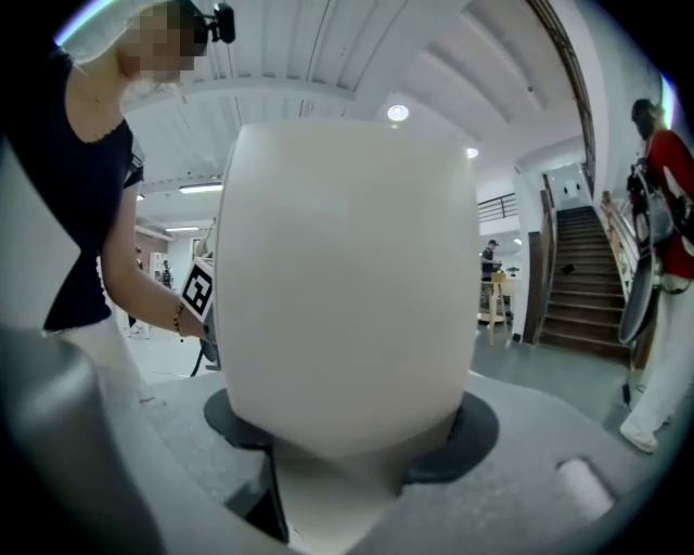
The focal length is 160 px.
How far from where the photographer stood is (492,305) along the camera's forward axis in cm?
189.1

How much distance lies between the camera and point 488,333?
183.7 centimetres

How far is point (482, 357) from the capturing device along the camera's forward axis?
1311 millimetres

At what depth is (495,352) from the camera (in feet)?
4.36

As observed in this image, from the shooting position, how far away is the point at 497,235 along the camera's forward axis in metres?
4.73

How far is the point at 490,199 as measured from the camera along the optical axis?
4646mm
